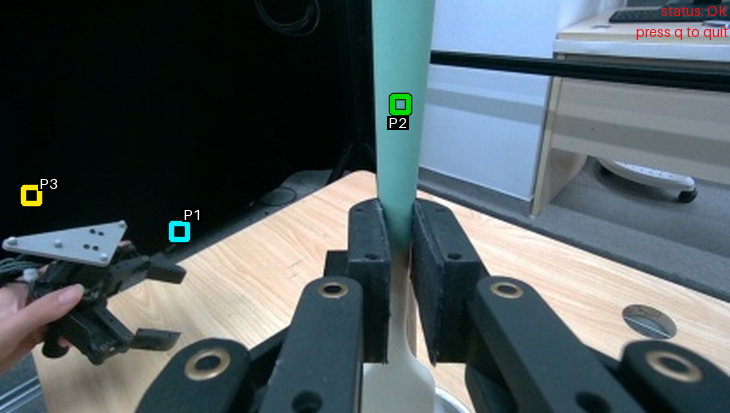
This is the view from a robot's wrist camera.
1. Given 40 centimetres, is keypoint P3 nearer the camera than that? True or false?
False
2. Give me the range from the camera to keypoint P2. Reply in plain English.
About 8.0 centimetres.
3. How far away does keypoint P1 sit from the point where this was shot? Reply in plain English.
It's about 138.0 centimetres away.
